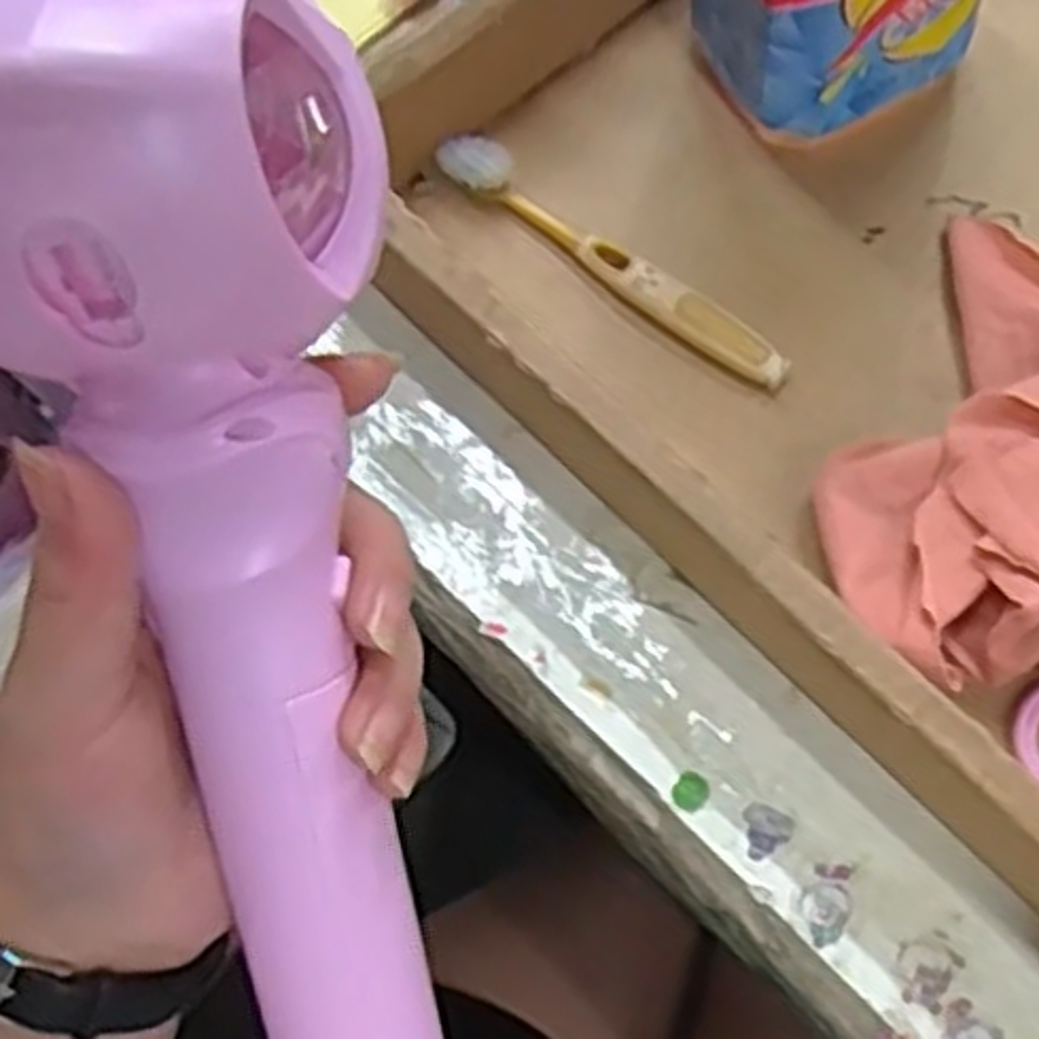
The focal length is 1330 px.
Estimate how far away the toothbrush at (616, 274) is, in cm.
43.6
